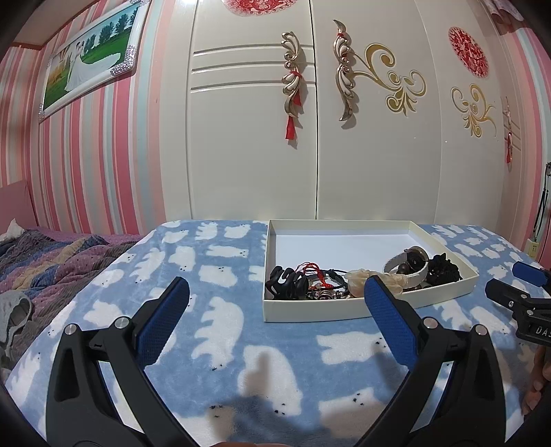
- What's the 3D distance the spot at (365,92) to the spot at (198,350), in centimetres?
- It's about 58.8 centimetres.
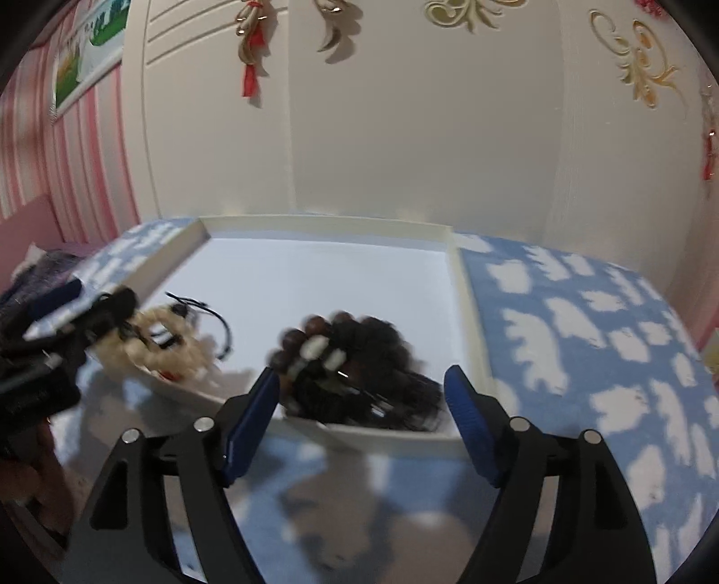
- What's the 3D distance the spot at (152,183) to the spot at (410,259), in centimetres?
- It's about 51.6 centimetres.
